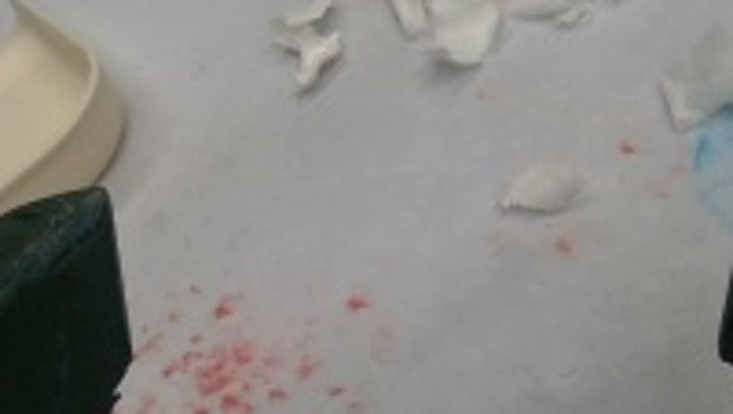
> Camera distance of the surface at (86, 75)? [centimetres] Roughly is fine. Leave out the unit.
24
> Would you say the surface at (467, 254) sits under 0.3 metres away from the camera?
yes
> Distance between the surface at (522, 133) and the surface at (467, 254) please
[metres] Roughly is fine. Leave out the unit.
0.04
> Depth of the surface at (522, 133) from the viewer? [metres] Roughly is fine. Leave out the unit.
0.19
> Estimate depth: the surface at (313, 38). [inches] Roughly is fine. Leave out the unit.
9
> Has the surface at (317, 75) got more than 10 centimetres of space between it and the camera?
yes
